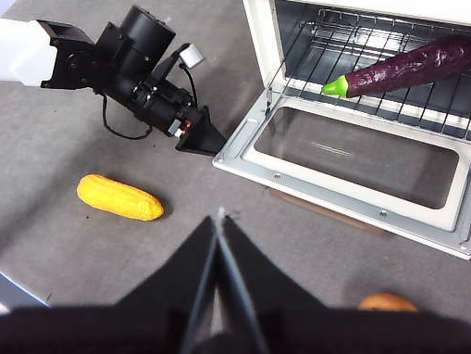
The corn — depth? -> 55.8 cm
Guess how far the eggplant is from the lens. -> 44.6 cm
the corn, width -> 4.0 cm
